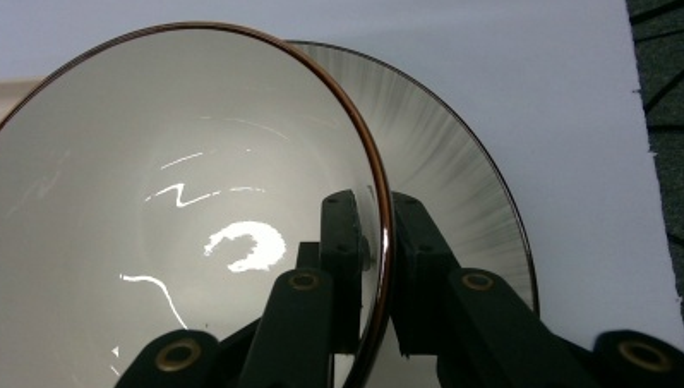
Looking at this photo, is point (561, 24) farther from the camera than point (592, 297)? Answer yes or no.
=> Yes
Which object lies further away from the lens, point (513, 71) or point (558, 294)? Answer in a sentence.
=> Depth comparison of point (513, 71) and point (558, 294): the farther is point (513, 71).
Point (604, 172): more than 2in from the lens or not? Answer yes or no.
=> Yes
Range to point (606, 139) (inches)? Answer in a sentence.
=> The depth of point (606, 139) is 5.2in.
